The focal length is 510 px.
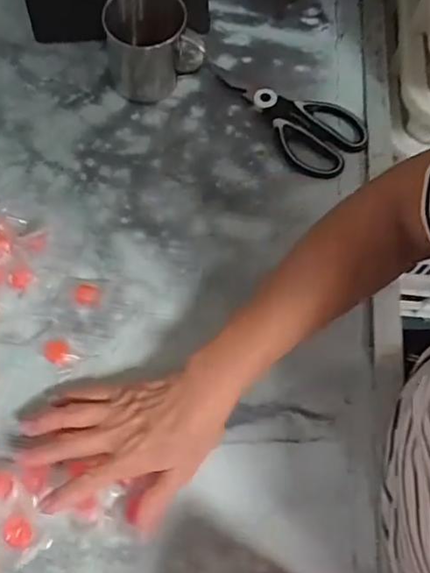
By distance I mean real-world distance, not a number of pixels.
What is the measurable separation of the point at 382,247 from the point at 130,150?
0.948 feet

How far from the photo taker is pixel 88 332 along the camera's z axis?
0.462 m

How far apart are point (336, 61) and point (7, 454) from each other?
0.532 m

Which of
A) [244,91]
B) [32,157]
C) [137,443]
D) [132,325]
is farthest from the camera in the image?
[244,91]

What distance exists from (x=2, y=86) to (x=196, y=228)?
286 mm

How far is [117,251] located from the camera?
1.636 feet

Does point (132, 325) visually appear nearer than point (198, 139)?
Yes

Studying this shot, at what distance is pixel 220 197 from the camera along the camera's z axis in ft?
1.744

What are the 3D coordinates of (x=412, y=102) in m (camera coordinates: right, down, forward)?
(0.199, -0.188, 0.578)

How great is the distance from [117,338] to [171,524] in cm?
16.4

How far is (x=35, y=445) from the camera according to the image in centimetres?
39.8

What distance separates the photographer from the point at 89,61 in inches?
23.23

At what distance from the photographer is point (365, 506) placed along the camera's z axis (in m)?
0.422

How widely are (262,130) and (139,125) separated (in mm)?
131

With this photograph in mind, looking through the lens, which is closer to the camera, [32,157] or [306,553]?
[306,553]

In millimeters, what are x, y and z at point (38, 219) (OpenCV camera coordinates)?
(-177, -67, 498)

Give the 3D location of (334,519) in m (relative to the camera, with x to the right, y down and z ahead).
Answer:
(0.094, 0.187, 0.418)

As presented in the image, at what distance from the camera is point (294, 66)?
606mm

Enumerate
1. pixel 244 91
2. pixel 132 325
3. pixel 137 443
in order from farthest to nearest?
pixel 244 91, pixel 132 325, pixel 137 443

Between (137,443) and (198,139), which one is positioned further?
(198,139)

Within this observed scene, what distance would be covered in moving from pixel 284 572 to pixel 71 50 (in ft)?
1.897

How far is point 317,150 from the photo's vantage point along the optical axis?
0.553 metres

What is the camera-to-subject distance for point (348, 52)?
61.1 cm
